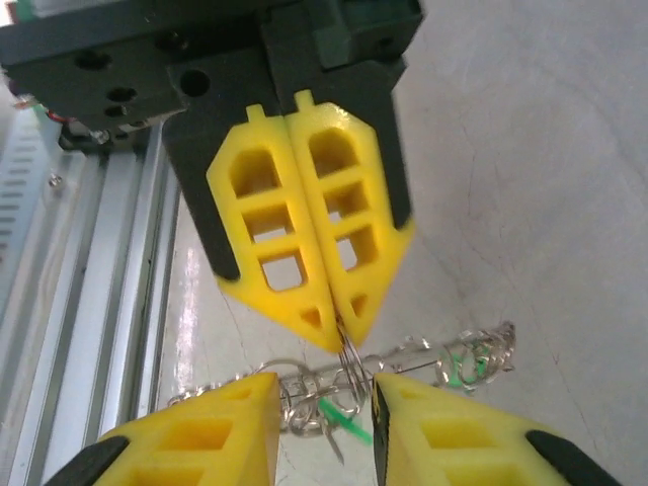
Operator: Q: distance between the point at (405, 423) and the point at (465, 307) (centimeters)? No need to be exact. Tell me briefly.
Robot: Somewhere around 22 centimetres.
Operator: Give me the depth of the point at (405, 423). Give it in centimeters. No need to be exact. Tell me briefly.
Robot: It's roughly 7 centimetres from the lens.
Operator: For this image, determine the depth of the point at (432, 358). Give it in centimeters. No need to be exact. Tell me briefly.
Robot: Looks like 25 centimetres.
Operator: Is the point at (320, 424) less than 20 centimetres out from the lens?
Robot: Nope
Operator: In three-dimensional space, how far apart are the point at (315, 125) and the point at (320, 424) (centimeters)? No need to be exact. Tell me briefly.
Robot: The distance is about 20 centimetres.
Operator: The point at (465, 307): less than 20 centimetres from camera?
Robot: Nope
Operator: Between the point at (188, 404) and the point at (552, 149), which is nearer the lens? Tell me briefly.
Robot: The point at (188, 404), it seems.
